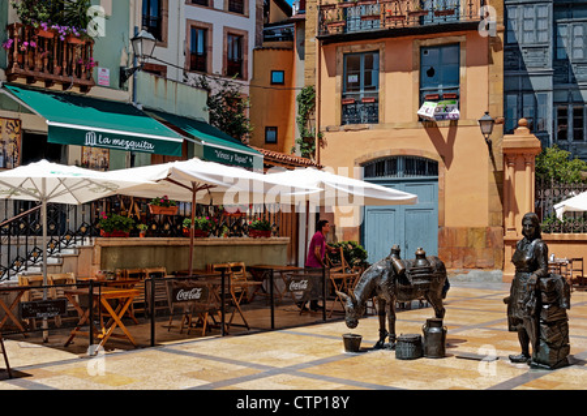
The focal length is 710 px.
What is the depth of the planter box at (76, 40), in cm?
1453.5
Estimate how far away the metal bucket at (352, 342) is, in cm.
806.2
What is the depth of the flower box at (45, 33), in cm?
1398.4
